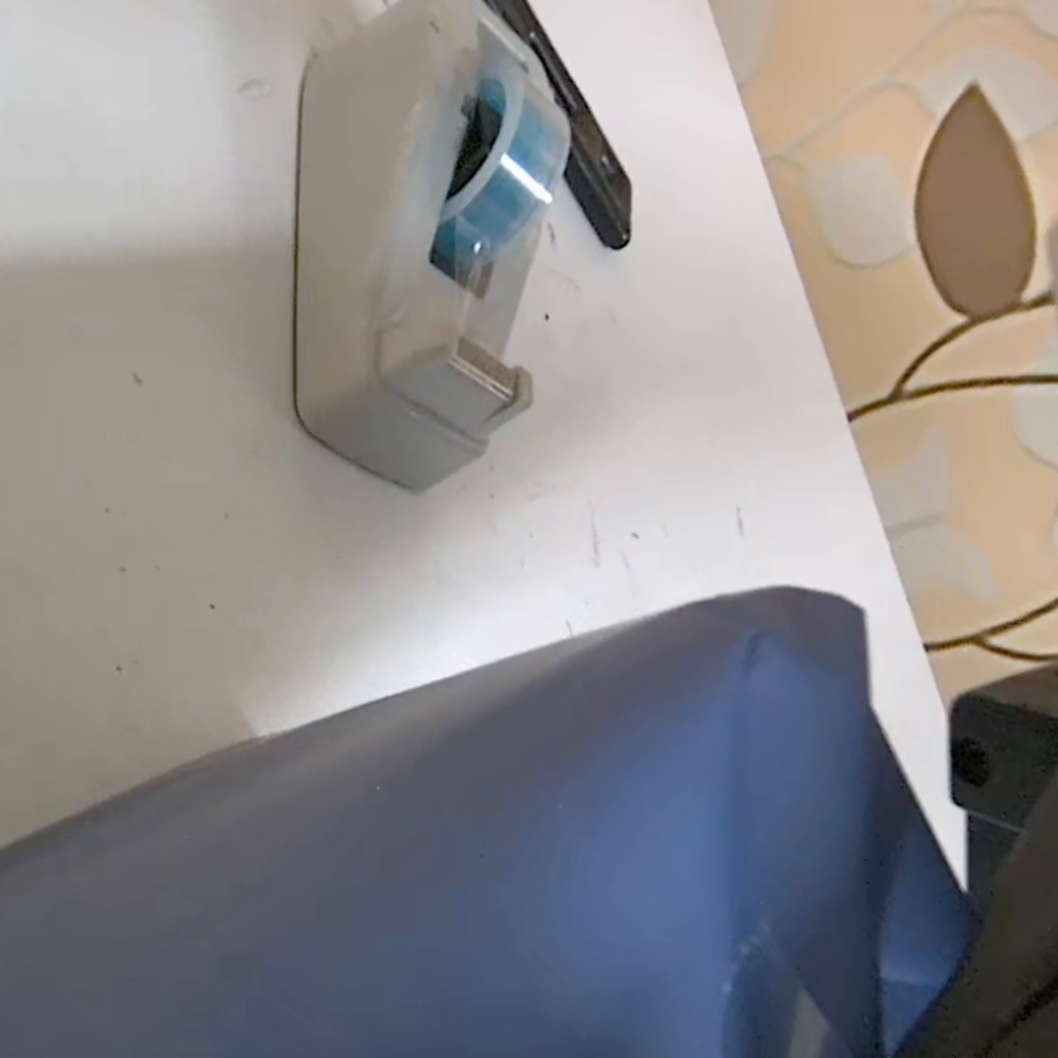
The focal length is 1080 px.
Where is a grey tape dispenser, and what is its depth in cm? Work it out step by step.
Position in the image: (419, 230)
Edge pixels: (295, 229), (543, 237)
Size in the image = sqrt((543 - 295)^2 + (237 - 229)^2) = 248 px
Real size ≈ 6.5 cm
Depth = focal length * real size / size in the image = 1080 * 6.5 / 248 = 28.3 cm
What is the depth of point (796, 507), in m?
0.503
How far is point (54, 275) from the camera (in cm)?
23.1
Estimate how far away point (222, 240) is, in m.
0.270
